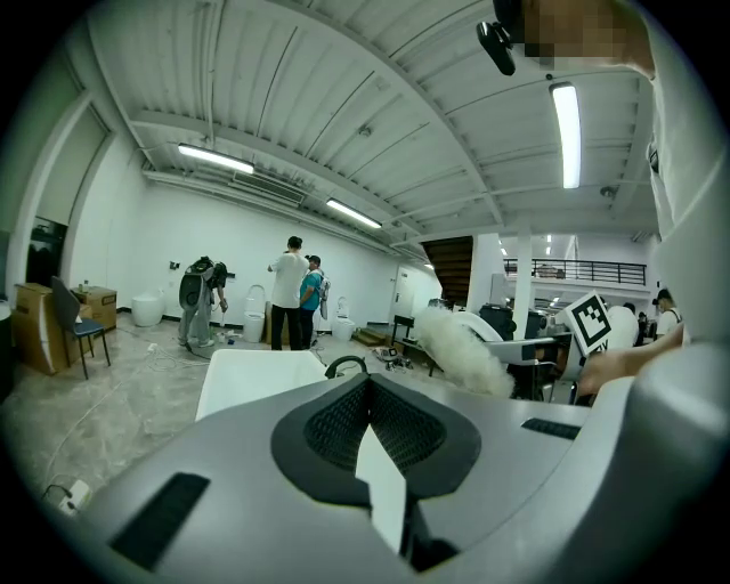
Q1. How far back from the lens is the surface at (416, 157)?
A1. 189 centimeters

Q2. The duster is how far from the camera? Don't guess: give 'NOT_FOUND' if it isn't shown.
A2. 20 centimeters

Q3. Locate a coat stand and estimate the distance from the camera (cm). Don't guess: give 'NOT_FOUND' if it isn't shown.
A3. NOT_FOUND

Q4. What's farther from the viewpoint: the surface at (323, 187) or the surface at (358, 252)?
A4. the surface at (358, 252)

